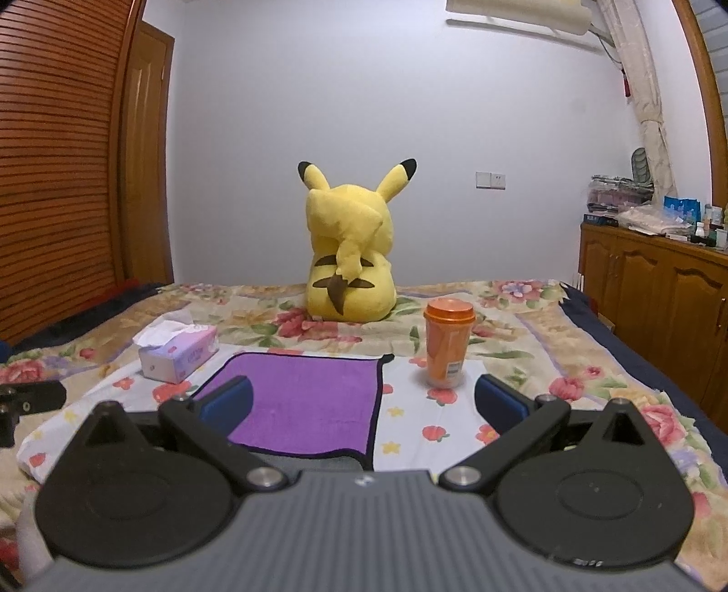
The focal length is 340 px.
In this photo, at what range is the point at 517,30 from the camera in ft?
4.509

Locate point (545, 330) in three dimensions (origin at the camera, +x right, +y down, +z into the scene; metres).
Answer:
(0.458, 0.079, 0.778)

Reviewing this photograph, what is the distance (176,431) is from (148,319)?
91.1 centimetres

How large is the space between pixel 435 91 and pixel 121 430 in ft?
6.390

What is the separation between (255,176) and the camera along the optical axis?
5.808 feet

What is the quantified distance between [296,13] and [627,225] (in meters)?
2.171

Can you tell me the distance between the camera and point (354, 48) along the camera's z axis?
1517 mm

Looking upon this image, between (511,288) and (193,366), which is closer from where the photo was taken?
(193,366)

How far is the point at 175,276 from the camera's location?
1986 millimetres

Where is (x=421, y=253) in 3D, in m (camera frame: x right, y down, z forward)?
(0.297, -0.250, 1.823)

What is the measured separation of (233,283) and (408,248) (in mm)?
1077

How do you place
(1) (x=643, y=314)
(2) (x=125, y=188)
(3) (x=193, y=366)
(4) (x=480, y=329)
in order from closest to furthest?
1. (3) (x=193, y=366)
2. (4) (x=480, y=329)
3. (2) (x=125, y=188)
4. (1) (x=643, y=314)

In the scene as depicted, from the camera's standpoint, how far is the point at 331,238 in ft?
2.715

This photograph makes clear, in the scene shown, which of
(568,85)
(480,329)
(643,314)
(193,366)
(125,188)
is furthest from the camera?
(568,85)

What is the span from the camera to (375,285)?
853 millimetres

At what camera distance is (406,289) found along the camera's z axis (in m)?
1.108

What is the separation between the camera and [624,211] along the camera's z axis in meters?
1.272

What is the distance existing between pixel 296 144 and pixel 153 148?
923 mm

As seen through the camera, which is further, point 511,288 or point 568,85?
point 568,85

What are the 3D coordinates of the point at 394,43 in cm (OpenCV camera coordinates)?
(15.4, -144.0, 149.2)

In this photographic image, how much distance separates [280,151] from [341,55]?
0.669 m

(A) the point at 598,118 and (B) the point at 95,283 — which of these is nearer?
(B) the point at 95,283

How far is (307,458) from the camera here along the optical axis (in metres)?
0.348
